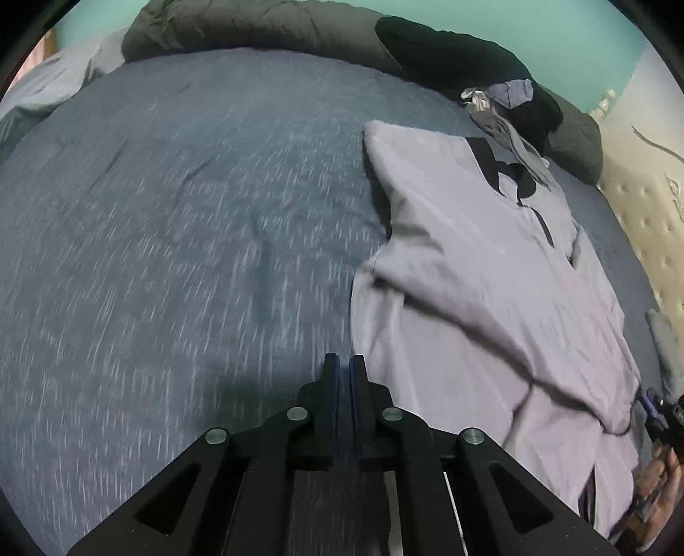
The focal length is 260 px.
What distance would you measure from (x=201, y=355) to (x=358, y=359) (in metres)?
0.079

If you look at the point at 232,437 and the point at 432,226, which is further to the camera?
the point at 432,226

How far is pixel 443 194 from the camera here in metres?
0.216

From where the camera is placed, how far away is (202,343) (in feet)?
0.399

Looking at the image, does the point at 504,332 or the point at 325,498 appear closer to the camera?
the point at 325,498

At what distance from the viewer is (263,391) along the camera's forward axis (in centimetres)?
11.8

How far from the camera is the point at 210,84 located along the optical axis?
278mm

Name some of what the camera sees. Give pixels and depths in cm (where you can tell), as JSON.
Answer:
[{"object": "beige padded headboard", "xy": [650, 205]}, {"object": "black collar", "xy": [526, 184], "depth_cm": 33.2}, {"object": "blue-grey bedspread", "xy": [170, 235], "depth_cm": 14.7}]

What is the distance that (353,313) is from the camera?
5.88 inches

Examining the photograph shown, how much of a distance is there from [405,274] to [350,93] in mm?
385

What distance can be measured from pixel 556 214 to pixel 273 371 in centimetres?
46.6

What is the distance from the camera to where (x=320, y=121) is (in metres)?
0.275

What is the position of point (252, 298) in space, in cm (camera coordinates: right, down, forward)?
(-5.1, 0.4, 14.2)

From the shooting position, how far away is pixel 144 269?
0.425ft

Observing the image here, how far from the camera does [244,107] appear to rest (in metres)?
0.258

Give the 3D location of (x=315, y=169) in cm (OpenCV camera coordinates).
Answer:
(-2.6, -10.8, 21.8)

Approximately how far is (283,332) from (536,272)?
9.24 inches
